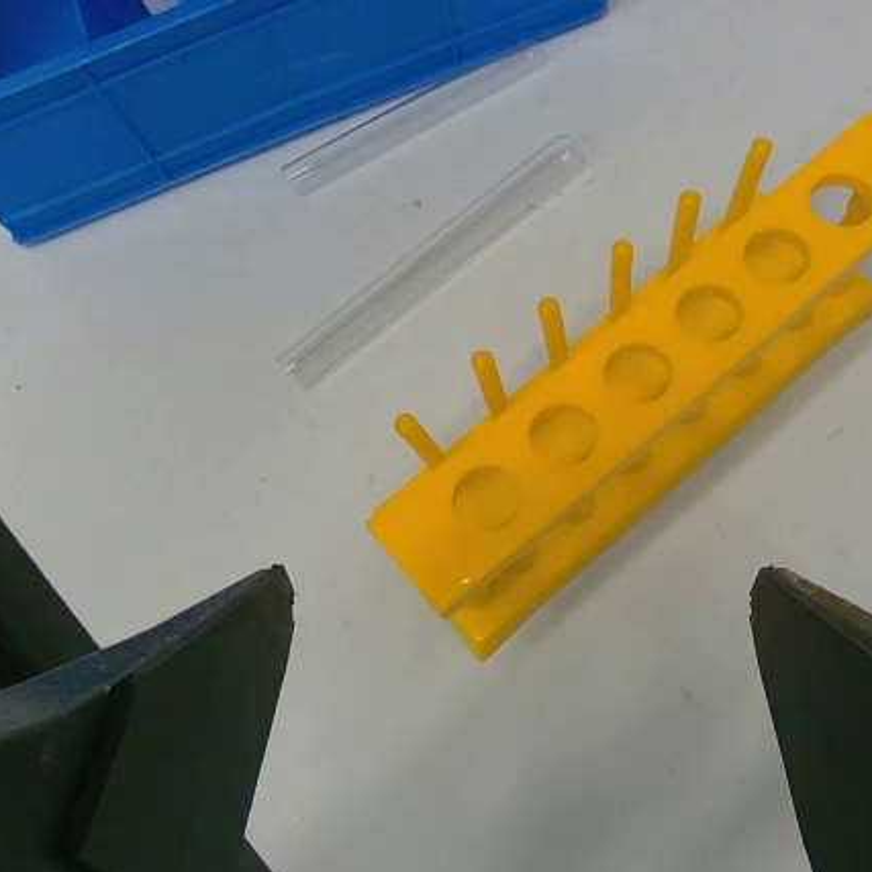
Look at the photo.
[request] Please report the distance between the fingertips and the yellow holed plastic tube rack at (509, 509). Reply in plain English.
[reply] I'd put it at 10.5 cm.
[request] Advance the TCP 69 cm along its approach direction: would it remain short of the blue tray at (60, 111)? (yes/no)
[reply] No
[request] left or right for the blue tray
Reply in plain English.
[reply] Confirmed: left.
